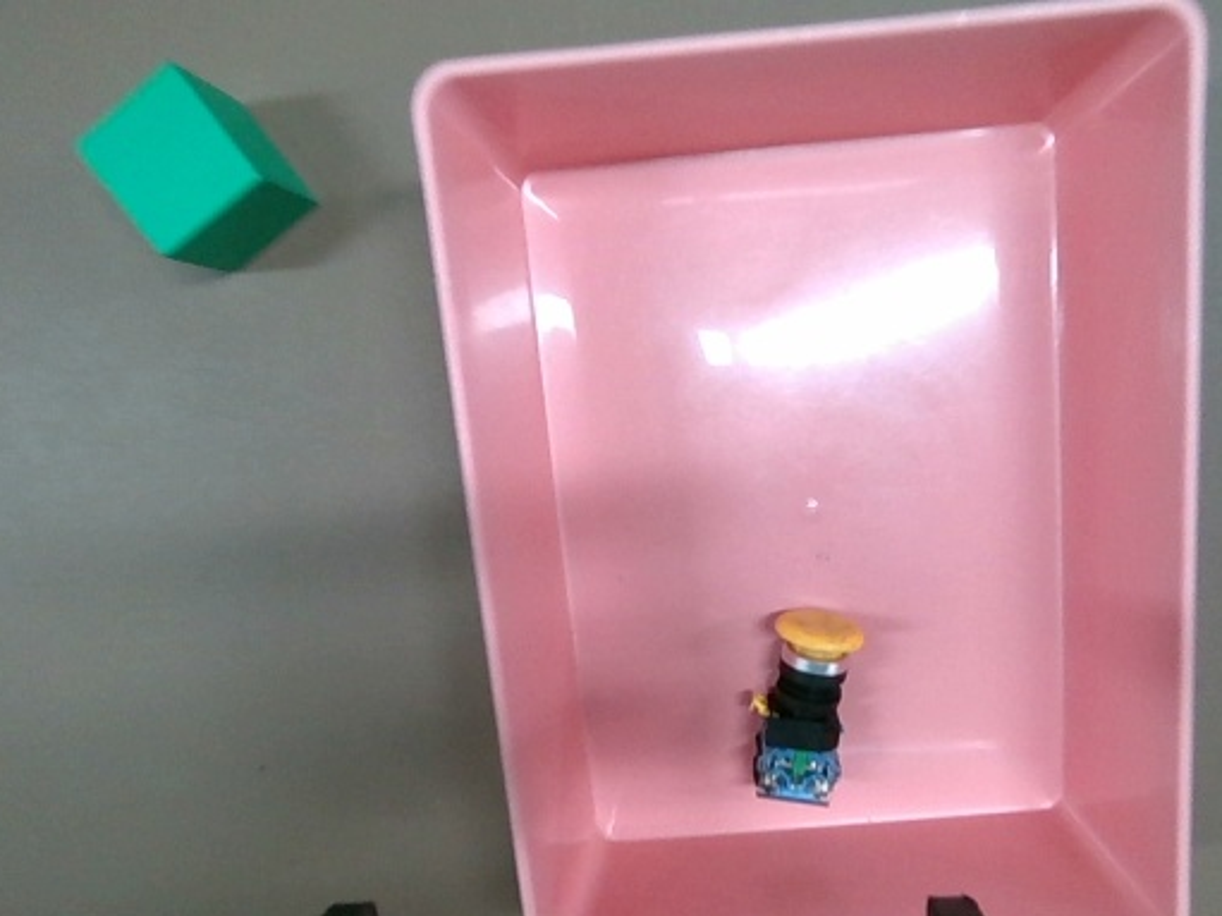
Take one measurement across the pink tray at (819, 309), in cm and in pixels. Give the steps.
Physical size: about 24.5 cm
Edges: (471, 524), (1193, 471)
Size in the image = sqrt((1193 - 471)^2 + (524 - 471)^2) = 724 px
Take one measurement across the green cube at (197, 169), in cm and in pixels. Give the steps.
Physical size: about 6.1 cm
Edges: (136, 223), (254, 122)
Size in the image = sqrt((254 - 136)^2 + (223 - 122)^2) = 155 px
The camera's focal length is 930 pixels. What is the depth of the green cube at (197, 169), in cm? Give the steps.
Depth = focal length * physical size / size in the image = 930 * 6.1 / 155 = 36.6 cm
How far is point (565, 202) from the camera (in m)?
0.379
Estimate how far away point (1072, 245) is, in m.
0.368
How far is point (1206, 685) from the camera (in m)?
0.419
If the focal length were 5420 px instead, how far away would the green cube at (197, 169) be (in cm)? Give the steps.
Depth = focal length * physical size / size in the image = 5420 * 6.1 / 155 = 213.3 cm
